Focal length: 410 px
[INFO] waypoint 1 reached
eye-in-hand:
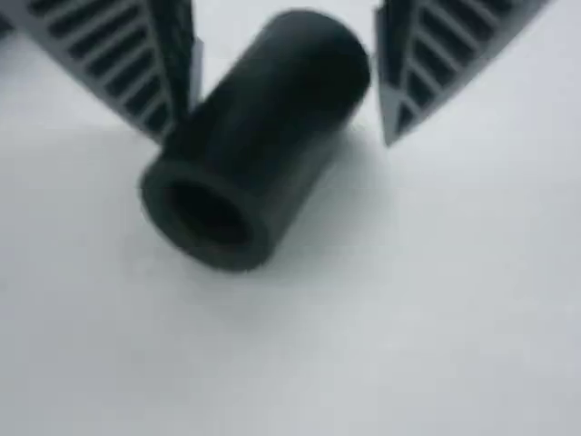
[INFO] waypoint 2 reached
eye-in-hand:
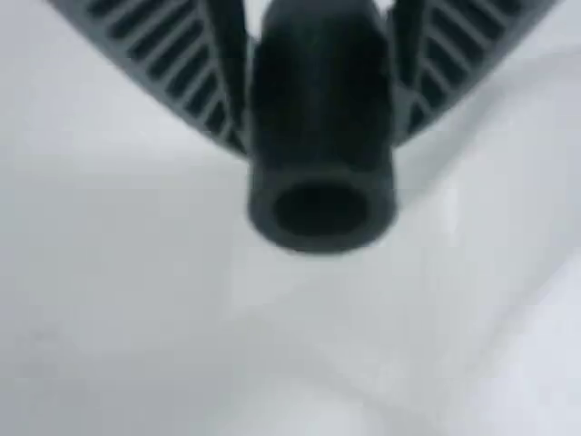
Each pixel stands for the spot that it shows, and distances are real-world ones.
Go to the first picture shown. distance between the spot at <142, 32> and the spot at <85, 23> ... 0.8 cm.
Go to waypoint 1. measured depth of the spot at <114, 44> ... 6.7 cm.
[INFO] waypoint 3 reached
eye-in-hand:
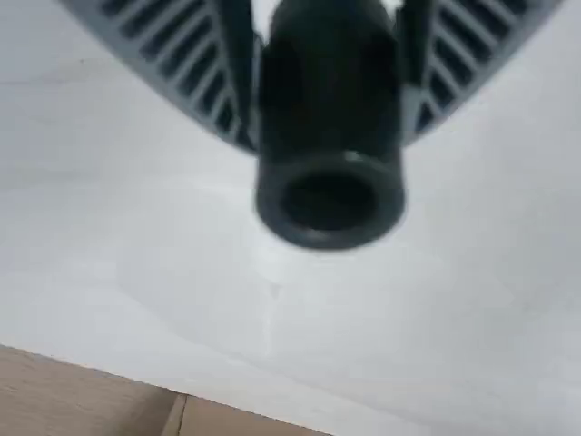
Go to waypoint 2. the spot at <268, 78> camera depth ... 7.9 cm.
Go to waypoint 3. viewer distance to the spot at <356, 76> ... 5.9 cm.
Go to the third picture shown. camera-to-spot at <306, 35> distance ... 6.3 cm.
